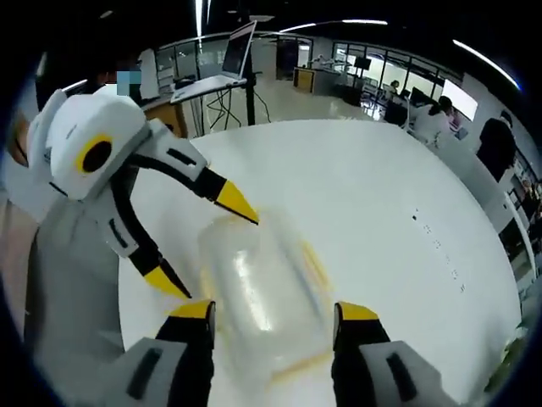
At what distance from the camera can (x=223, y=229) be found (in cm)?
27.6

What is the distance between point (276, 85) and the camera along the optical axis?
3.922m

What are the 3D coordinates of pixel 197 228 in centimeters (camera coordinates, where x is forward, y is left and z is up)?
(27.4, 12.2, -1.8)

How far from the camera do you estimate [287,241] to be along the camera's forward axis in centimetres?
26.5

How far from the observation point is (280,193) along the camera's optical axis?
328mm

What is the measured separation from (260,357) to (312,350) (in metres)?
0.062

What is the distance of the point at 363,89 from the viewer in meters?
3.112

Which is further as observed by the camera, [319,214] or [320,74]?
[320,74]

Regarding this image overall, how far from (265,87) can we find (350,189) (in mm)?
4634

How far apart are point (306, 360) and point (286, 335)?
4.2 centimetres

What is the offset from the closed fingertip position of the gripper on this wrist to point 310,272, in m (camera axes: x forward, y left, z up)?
(0.107, -0.041, -0.020)

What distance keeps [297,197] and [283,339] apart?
234 mm

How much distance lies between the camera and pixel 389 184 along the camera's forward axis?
367 mm

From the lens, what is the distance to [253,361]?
15.9cm

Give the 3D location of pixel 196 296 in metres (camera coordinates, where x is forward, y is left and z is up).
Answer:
(0.206, 0.102, -0.105)

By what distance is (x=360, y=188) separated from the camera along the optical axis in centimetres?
34.8

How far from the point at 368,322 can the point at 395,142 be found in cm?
75.9

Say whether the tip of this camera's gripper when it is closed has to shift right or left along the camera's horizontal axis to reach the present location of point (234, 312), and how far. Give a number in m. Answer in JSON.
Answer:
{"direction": "left", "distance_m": 0.059}

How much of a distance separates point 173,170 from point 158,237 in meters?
0.194

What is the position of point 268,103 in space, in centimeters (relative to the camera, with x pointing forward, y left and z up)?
(269.1, 6.4, 202.7)

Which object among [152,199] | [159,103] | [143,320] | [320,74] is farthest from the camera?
[320,74]

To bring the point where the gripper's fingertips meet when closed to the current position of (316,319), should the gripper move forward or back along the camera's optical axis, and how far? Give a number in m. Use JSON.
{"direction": "forward", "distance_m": 0.066}

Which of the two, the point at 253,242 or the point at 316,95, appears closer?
the point at 253,242

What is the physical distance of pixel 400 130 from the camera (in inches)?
27.08

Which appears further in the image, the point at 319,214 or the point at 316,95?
the point at 316,95

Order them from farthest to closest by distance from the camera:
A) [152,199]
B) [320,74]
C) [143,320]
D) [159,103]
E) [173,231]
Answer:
[320,74] → [159,103] → [152,199] → [173,231] → [143,320]

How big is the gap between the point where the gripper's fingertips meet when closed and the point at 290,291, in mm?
100
